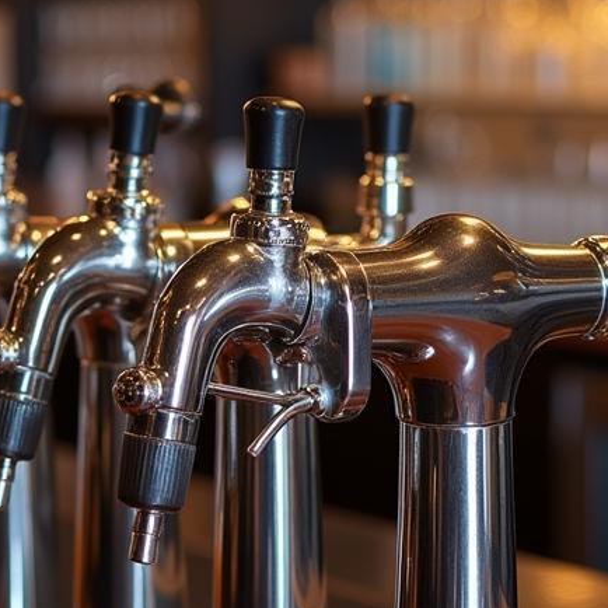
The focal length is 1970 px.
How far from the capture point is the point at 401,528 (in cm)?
88

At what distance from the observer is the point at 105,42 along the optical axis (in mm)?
4544

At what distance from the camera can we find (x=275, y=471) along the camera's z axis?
957 mm

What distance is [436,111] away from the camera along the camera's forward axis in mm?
4185

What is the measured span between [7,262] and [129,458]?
0.32 meters

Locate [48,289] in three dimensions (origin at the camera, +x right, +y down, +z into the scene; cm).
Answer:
(-12, -1, 95)

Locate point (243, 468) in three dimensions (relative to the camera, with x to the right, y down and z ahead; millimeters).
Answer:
(-30, 80, 958)

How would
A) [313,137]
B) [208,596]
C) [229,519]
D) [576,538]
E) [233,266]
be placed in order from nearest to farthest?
[233,266] → [229,519] → [208,596] → [576,538] → [313,137]

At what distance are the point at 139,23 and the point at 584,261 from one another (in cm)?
368

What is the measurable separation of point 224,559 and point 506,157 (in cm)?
328

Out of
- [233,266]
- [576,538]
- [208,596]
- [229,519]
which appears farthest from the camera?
[576,538]

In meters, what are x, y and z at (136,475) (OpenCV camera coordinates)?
(-0.07, 0.07, 0.79)

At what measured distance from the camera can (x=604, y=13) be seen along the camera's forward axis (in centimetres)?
380

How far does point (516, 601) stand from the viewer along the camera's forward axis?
89 centimetres

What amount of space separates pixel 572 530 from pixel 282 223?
8.37 feet

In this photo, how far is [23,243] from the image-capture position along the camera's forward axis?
1.09 m

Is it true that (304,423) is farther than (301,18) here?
No

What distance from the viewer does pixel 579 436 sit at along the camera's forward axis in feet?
10.8

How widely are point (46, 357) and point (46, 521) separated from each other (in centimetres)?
27

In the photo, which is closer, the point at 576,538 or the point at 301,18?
the point at 576,538

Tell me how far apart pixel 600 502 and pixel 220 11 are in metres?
1.43

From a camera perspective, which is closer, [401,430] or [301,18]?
[401,430]

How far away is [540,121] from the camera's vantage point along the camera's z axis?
13.5 feet
